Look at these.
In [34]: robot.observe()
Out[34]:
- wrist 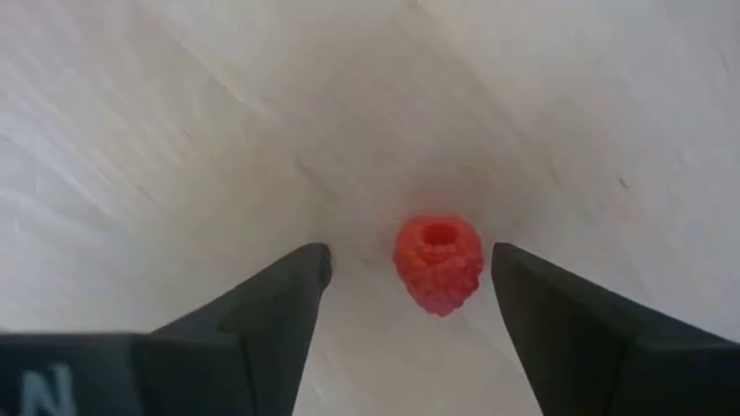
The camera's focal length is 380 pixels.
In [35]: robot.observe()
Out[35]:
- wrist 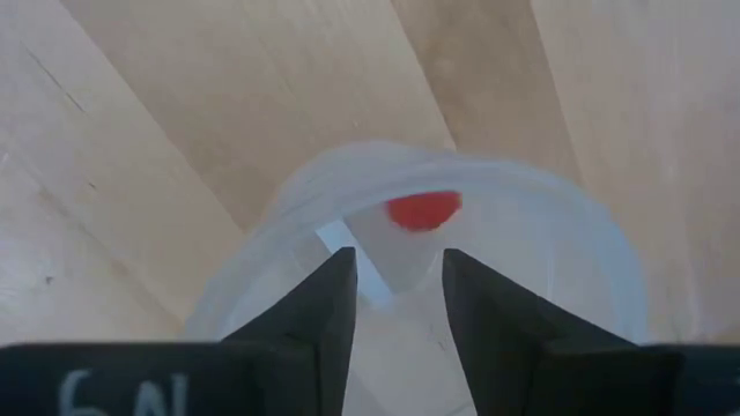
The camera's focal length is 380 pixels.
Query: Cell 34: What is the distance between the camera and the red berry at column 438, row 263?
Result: 8.6 centimetres
